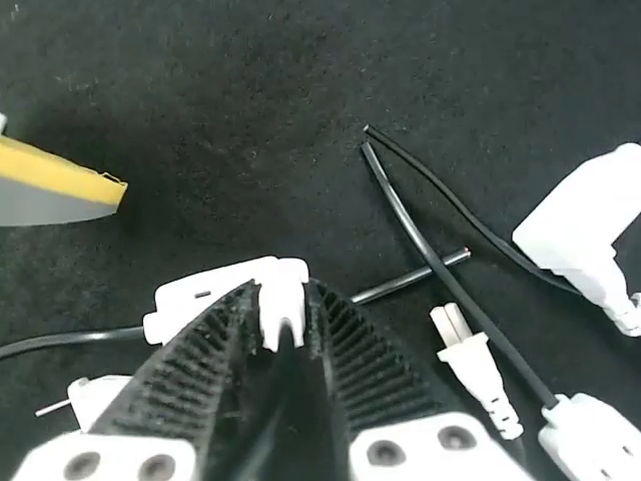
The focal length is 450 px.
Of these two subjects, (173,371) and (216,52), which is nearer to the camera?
(173,371)

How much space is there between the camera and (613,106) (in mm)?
197

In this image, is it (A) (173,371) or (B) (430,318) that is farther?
(B) (430,318)

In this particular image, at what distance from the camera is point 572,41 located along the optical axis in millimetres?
200

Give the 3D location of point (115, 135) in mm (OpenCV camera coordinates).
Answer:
(-86, -42, 197)

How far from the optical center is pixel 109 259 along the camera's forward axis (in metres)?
0.192

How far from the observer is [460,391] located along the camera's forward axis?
7.31 inches

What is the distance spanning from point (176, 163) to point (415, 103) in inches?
4.17

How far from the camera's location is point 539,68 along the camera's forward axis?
0.652 ft

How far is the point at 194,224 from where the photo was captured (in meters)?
0.193

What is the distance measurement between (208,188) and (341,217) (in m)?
0.058

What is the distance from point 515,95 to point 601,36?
0.157 feet

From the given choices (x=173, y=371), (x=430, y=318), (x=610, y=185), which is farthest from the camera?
(x=430, y=318)

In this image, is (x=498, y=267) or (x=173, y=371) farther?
(x=498, y=267)

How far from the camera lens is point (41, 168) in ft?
0.469

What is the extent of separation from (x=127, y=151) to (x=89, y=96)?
0.099ft

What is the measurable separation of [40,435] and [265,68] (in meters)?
0.179

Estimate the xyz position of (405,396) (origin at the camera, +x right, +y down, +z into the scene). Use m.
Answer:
(0.017, 0.031, 0.088)

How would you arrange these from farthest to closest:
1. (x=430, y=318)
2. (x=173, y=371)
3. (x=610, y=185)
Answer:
(x=430, y=318) > (x=610, y=185) > (x=173, y=371)

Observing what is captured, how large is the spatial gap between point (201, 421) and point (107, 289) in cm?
12.8

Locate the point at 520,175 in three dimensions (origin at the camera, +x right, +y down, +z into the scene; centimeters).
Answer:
(8.7, -2.5, 19.4)

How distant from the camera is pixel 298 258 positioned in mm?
192

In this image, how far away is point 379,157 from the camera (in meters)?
0.195
